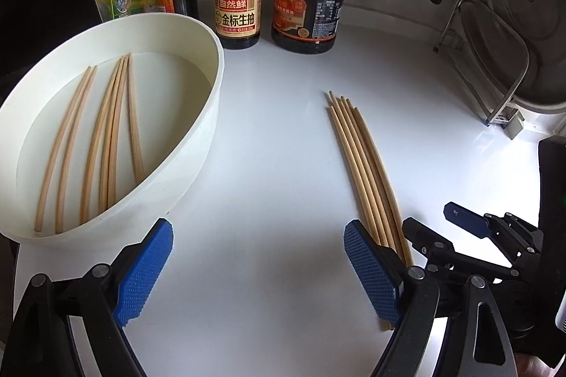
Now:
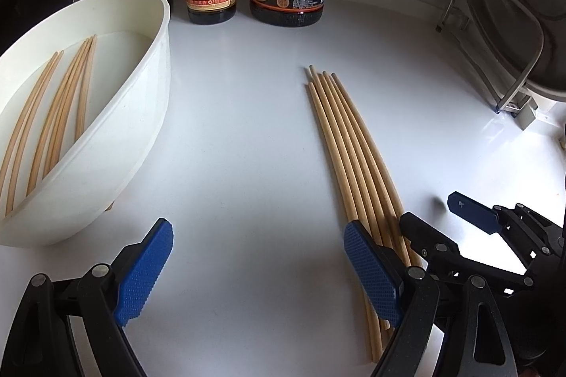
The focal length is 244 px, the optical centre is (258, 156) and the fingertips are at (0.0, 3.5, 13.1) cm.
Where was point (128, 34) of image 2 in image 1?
[164, 55]
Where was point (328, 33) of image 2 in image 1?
[341, 60]
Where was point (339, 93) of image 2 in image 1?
[352, 116]
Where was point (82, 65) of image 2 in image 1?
[124, 81]
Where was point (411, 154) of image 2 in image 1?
[409, 167]
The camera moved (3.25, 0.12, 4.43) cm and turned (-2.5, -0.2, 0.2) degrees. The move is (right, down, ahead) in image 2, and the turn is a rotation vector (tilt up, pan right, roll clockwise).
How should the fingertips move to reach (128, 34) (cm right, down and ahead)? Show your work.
Match in image 1: (164, 55)
Lens distortion: too large to triangulate
Depth ≈ 23.0 cm
Right of the camera ≈ -15.4 cm
Down from the camera ≈ -14.3 cm
Offset = (right, down, depth) - fingertips = (-15.4, -14.3, 23.0) - (0.0, 3.5, 13.1) = (-15.4, -17.8, 9.9) cm
Between the fingers? no
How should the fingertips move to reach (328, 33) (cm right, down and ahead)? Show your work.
Match in image 1: (341, 60)
Lens distortion: too large to triangulate
Depth ≈ 27.7 cm
Right of the camera ≈ 9.0 cm
Down from the camera ≈ -15.8 cm
Offset = (right, down, depth) - fingertips = (9.0, -15.8, 27.7) - (0.0, 3.5, 13.1) = (9.0, -19.3, 14.6) cm
Between the fingers? no
